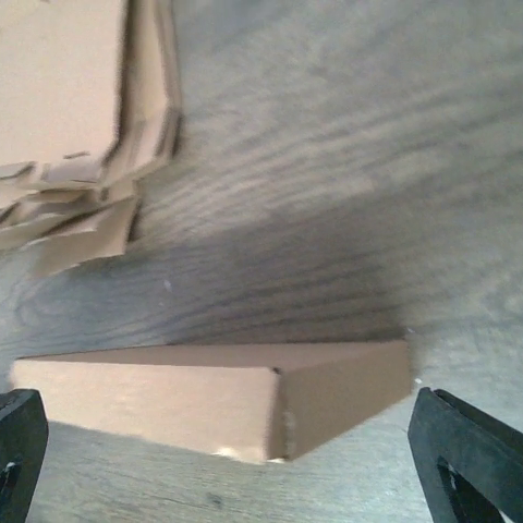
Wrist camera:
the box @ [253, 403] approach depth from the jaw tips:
1.5 in.
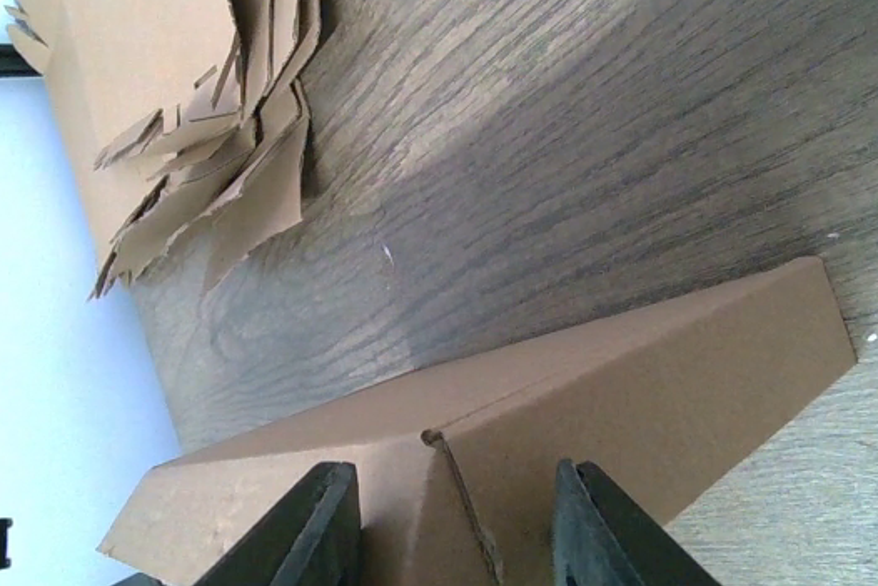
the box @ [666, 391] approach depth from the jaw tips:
1.1 in.
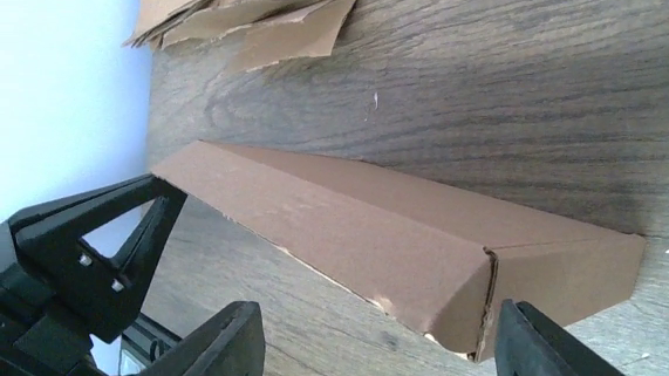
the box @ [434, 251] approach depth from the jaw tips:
1.3 in.
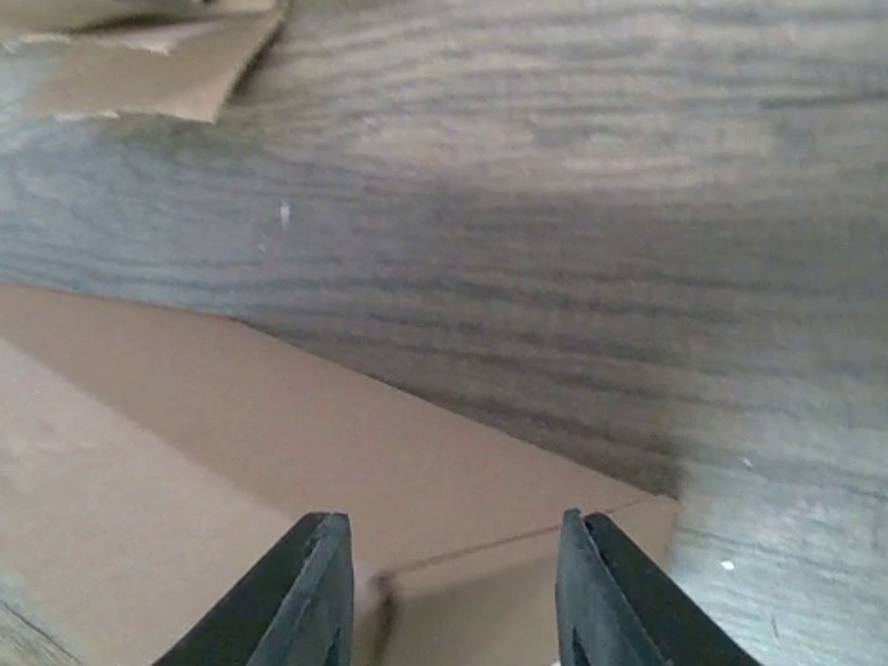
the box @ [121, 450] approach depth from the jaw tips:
1.7 in.
